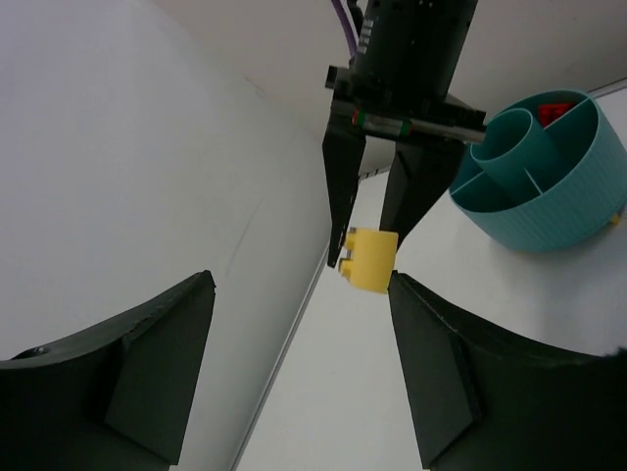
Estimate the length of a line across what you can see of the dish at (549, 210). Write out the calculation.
Physical size: about 14.4 cm
Edge pixels: (501, 112), (579, 241)
Size in the image = sqrt((579 - 501)^2 + (241 - 112)^2) = 151 px
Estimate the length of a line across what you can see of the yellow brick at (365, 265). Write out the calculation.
Physical size: about 3.2 cm
Edge pixels: (361, 288), (374, 230)
Size in the image = sqrt((374 - 361)^2 + (288 - 230)^2) = 59 px
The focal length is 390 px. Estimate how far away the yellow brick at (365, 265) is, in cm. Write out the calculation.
Distance from the camera = focal length * physical size / size in the image = 390 * 3.2 / 59 = 21.2 cm
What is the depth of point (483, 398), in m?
0.07
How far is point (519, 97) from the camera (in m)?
0.57
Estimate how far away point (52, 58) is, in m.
0.60
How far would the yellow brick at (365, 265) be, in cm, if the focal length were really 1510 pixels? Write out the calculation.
Distance from the camera = focal length * physical size / size in the image = 1510 * 3.2 / 59 = 81.9 cm
